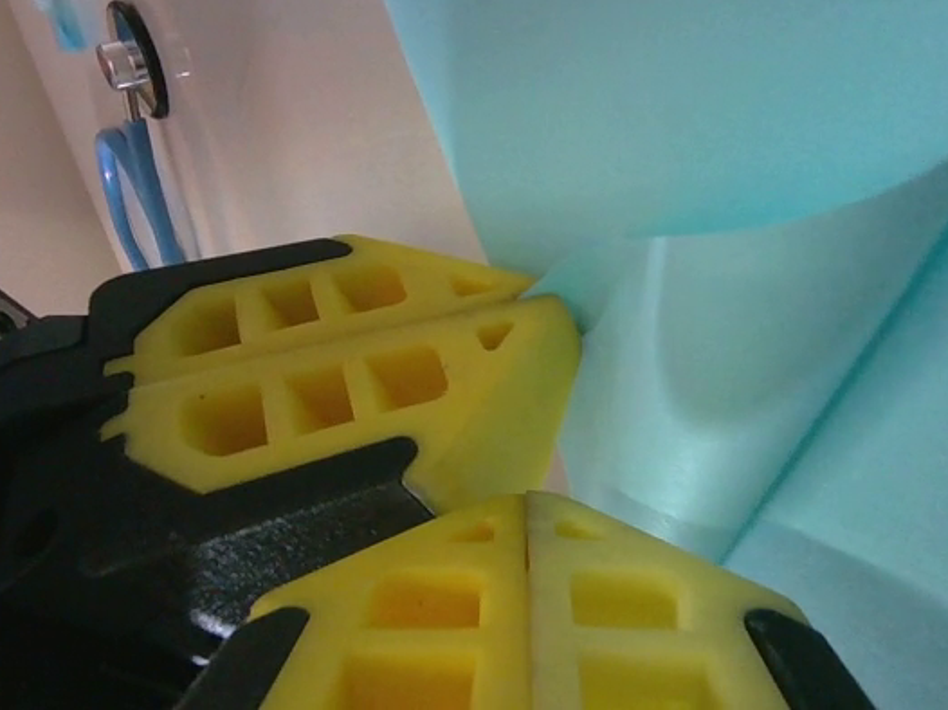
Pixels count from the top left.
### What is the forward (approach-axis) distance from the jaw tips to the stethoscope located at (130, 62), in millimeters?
204 mm

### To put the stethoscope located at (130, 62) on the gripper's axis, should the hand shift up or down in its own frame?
up

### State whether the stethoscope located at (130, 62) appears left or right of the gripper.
left

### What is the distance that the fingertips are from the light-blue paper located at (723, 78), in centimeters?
6.2 cm

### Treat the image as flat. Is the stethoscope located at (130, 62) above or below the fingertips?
above

